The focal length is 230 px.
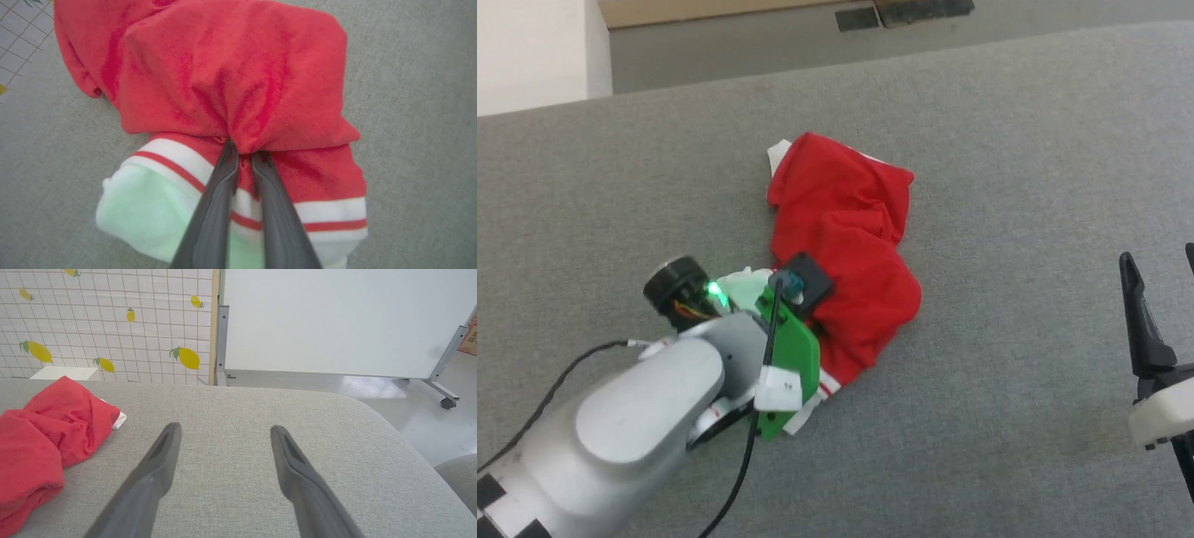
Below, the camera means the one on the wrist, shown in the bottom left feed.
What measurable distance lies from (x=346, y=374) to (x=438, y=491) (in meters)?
1.06

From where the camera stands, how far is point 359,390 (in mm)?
1342

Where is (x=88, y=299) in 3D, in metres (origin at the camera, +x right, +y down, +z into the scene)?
(-0.522, -0.366, 0.739)

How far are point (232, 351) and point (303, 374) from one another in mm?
438

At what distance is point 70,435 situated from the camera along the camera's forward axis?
223mm

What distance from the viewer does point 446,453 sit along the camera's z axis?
0.97 m

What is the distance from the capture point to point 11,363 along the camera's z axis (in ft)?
2.72

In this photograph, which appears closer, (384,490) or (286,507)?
(286,507)

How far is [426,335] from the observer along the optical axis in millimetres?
1176

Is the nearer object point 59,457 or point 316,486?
point 316,486

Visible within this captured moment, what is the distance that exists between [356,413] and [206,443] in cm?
28.4

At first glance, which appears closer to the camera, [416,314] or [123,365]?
[123,365]

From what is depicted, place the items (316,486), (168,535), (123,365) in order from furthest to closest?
(123,365) > (168,535) > (316,486)

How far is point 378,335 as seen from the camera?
1.15m

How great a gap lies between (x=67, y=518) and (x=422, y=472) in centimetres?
43.0

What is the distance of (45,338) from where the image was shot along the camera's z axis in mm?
791

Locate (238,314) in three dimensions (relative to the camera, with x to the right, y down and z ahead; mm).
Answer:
(0, -397, 1018)

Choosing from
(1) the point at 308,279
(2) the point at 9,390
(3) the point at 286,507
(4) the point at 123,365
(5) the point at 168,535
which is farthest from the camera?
(1) the point at 308,279

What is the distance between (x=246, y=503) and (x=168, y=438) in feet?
0.54

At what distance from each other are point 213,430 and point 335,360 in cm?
106.8

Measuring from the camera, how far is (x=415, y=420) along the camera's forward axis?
45.28 inches

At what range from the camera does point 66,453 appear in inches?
8.61

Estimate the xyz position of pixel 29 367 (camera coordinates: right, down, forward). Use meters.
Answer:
(-0.873, -0.154, 0.847)
